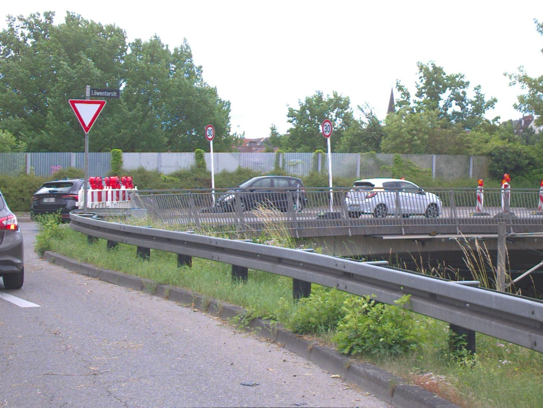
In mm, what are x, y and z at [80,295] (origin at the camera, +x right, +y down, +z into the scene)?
(-2537, 1200, 15442)

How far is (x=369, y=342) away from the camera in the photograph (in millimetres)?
9191

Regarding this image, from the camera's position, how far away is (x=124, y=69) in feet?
243

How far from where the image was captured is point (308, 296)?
12.8 m

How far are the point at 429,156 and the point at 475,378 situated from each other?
4966 centimetres

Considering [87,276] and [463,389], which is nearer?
[463,389]

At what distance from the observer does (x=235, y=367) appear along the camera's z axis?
968 cm

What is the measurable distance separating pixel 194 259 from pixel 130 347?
582 centimetres

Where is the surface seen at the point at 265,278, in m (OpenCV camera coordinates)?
(-0.08, 1.01, 15.89)

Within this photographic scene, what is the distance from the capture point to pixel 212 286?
14.2 m

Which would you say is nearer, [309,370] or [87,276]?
[309,370]

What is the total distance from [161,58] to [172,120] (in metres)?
8.56

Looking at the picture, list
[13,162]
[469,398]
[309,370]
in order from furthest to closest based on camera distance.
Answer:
[13,162], [309,370], [469,398]

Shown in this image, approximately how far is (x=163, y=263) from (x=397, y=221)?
2130 centimetres

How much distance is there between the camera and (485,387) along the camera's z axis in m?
7.95

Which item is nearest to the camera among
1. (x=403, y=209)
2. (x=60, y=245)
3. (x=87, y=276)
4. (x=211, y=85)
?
(x=87, y=276)

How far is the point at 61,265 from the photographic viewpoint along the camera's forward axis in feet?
65.1

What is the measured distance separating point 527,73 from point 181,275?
4953 cm

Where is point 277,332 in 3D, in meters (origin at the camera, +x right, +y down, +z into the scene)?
(0.06, 1.20, 10.94)

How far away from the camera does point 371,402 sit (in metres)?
8.26

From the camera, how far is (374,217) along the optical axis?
37.0 meters

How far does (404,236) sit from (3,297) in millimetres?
22918
